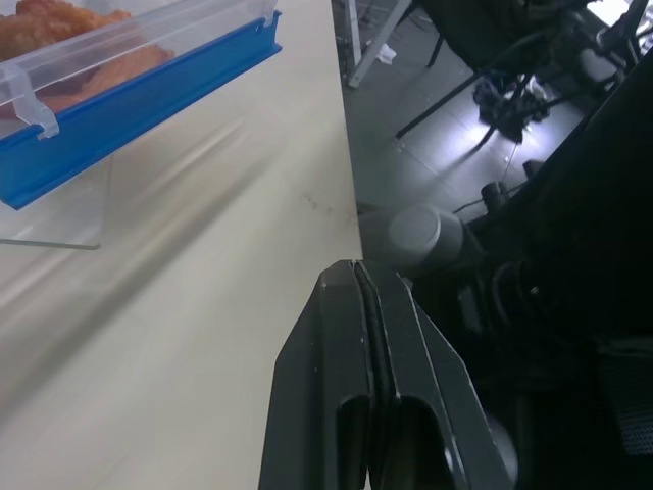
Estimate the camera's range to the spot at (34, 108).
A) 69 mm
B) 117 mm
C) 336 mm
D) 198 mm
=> B)
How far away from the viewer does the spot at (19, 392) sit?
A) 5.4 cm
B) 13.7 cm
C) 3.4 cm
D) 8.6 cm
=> B)
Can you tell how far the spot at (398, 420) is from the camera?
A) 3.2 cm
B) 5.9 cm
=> B)
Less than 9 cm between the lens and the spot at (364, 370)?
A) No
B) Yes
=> B)
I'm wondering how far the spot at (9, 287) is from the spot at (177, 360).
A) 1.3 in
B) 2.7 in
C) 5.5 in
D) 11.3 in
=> B)
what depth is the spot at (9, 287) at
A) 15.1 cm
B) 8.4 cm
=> A)
